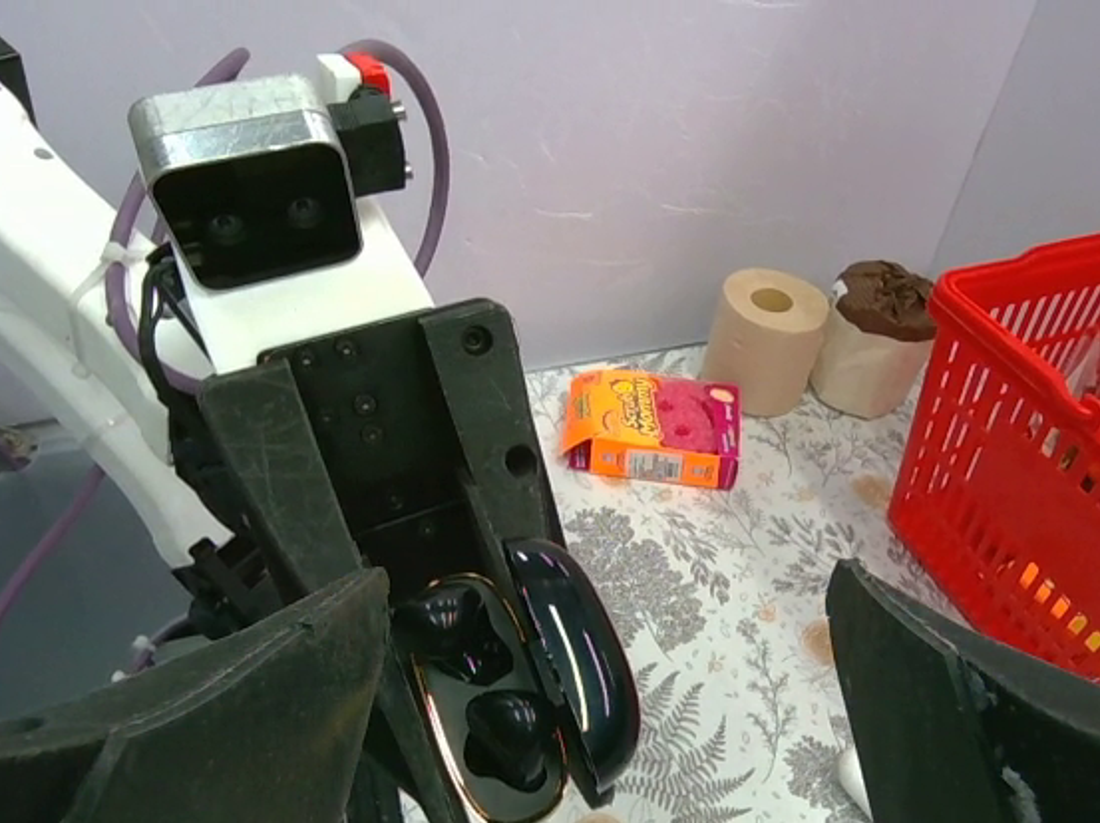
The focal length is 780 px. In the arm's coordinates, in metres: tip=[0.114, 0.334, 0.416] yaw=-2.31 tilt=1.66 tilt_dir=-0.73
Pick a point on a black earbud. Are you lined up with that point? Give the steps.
Black earbud: at (510, 724)
Spot straight below the gripper: (605, 612)
Error right in the image ≈ -0.017 m
Error up in the image ≈ -0.020 m
Image right, in the arm's axes = (cos(yaw), sin(yaw)) = (cos(-2.31), sin(-2.31)) = (-0.674, -0.739)
Image up, in the arm's axes = (-sin(yaw), cos(yaw)) = (0.739, -0.674)
Move = error right × image right + error up × image up = -0.017 × (-0.674, -0.739) + (-0.020) × (0.739, -0.674) = (-0.003, 0.026) m
Target = tip + move = (0.114, 0.334) + (-0.003, 0.026) = (0.111, 0.360) m
Length of the move = √((-0.003)² + 0.026²) = 0.026 m
Lined up (within 0.02 m)? 0.026 ≥ 0.02, so no
